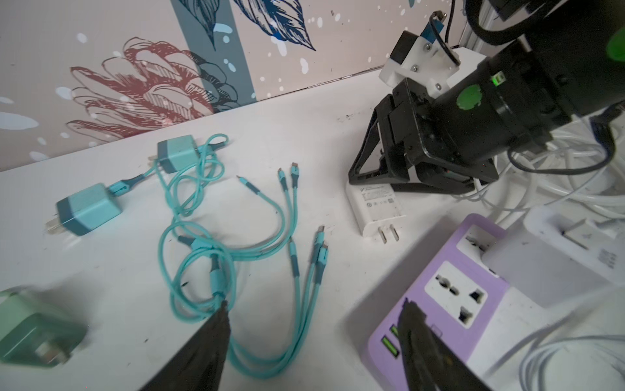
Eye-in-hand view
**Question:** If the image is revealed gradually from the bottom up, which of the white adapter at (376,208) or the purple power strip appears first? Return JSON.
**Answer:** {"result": "the purple power strip"}

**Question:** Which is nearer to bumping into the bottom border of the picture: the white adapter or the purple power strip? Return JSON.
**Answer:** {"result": "the purple power strip"}

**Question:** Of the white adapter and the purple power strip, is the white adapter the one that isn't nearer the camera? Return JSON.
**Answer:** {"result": "yes"}

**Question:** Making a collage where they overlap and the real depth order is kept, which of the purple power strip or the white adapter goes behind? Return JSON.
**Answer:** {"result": "the white adapter"}

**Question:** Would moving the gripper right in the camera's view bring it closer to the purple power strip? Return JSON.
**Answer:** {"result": "yes"}

